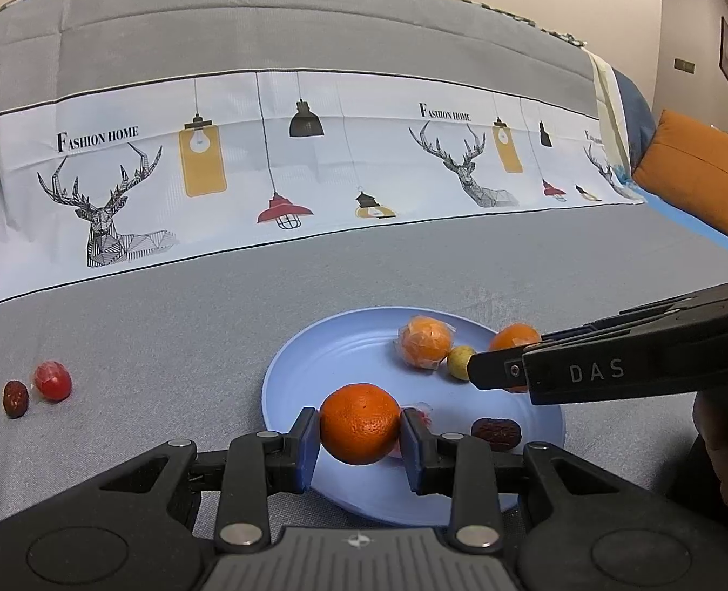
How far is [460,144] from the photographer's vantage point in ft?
2.42

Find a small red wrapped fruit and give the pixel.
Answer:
(420, 413)

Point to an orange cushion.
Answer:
(698,176)

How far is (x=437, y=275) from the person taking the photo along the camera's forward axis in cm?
45.4

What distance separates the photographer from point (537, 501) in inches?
2.87

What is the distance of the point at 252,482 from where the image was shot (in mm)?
76

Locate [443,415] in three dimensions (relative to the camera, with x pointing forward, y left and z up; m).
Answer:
(0.266, -0.055, -0.083)

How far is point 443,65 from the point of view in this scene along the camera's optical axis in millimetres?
716

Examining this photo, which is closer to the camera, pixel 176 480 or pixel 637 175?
pixel 176 480

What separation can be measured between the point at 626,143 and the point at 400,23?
97.5 centimetres

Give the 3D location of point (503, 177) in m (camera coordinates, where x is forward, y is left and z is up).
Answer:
(0.777, -0.289, 0.248)

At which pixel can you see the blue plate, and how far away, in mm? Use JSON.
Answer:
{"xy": [331, 359], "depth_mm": 303}

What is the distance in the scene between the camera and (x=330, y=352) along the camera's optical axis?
307 mm

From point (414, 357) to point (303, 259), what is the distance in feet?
0.72

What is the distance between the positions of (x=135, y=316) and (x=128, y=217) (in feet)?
0.68

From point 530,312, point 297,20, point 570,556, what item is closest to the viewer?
point 570,556

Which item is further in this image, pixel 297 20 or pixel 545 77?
pixel 545 77

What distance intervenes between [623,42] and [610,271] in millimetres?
1501

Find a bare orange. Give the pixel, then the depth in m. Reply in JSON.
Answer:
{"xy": [361, 430], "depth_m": 0.145}

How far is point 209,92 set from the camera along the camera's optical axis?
1.722 feet

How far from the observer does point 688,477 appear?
0.646 ft
